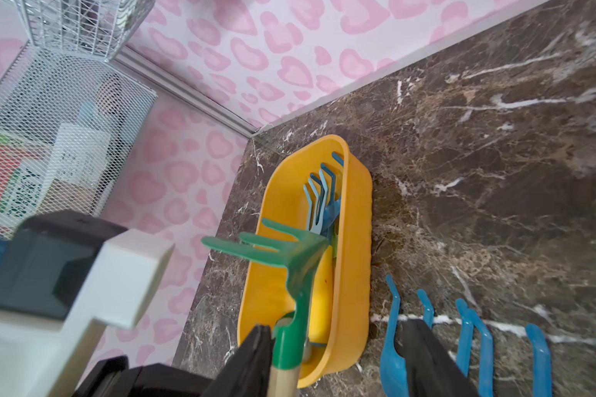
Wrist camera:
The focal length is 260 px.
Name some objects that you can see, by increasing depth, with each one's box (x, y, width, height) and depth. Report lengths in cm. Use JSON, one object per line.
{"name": "yellow plastic bin", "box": [237, 135, 135, 253], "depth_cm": 33.6}
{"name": "blue plastic utensil", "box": [321, 164, 20, 76], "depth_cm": 33.6}

